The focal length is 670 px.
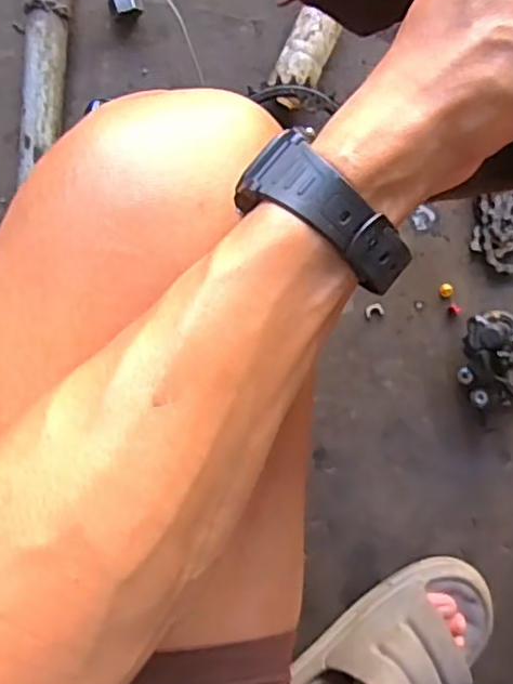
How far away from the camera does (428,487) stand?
2.195 ft

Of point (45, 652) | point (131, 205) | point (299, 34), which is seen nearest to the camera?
point (45, 652)

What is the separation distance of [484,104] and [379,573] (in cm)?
56.0

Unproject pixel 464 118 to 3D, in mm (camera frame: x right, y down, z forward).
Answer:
(69, -74, 215)

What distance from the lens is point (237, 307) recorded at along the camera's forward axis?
216 mm

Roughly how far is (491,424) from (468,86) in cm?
50.1

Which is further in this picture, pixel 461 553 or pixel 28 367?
pixel 461 553

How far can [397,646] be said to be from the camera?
0.620m

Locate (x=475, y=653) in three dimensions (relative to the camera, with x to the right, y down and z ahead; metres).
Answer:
(0.216, 0.305, 0.664)

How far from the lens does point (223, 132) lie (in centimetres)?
28.0

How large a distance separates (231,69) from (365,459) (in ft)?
1.279

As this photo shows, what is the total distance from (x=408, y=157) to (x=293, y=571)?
0.783ft

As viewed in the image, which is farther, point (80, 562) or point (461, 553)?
point (461, 553)

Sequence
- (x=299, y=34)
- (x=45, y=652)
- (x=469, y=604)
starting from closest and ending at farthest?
(x=45, y=652) → (x=299, y=34) → (x=469, y=604)

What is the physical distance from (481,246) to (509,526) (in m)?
0.290

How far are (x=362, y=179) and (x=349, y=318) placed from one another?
16.78 inches

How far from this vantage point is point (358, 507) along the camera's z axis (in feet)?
2.178

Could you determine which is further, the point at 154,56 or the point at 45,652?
the point at 154,56

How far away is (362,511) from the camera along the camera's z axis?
0.665m

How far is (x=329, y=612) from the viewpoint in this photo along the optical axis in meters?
0.673

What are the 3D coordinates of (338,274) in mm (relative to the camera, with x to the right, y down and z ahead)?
(28, -23, 227)

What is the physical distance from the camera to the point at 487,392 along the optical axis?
62.6 centimetres

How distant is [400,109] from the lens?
21.3 centimetres
